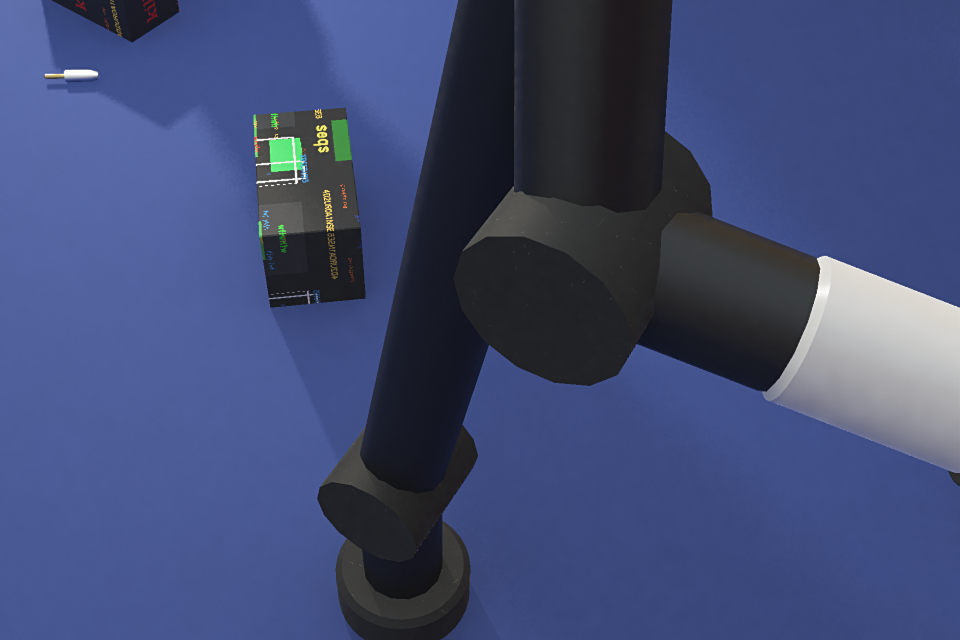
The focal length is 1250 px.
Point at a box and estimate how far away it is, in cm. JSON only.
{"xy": [308, 208], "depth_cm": 88.6}
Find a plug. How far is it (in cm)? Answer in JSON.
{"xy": [75, 76], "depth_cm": 108.4}
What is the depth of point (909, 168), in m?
1.041
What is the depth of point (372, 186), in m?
1.012
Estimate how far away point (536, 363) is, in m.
0.404
